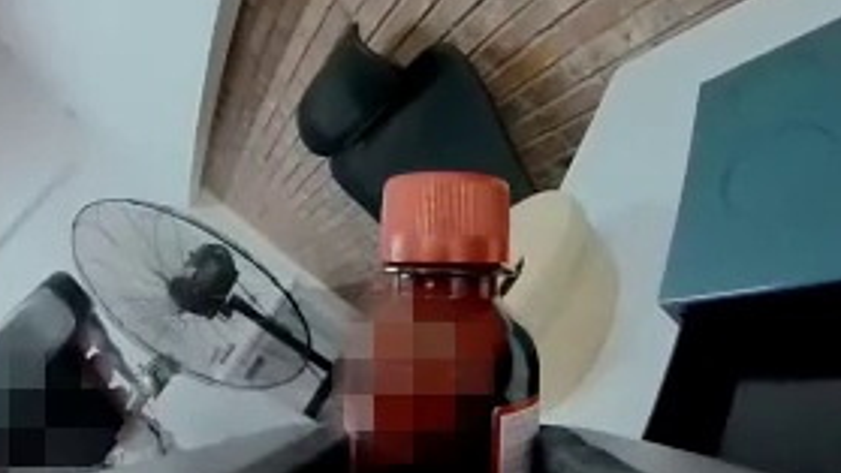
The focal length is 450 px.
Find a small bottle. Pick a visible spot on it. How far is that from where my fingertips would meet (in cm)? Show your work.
Where the fingertips would meet: pixel (411, 429), depth ≈ 10.7 cm
Small bottle: pixel (438, 417), depth ≈ 8.7 cm
Ahead = object depth - fingertip depth = 8.7 - 10.7 = -2.0 cm
Right of the fingertips ≈ 0.7 cm
Down from the fingertips ≈ -1.2 cm
Total distance = sqrt(ahead^2 + right^2 + down^2) = sqrt((-2.0)^2 + 0.7^2 + (-1.2)^2) = 2.4 cm
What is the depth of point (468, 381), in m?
0.089
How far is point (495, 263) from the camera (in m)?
0.098
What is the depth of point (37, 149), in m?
2.287
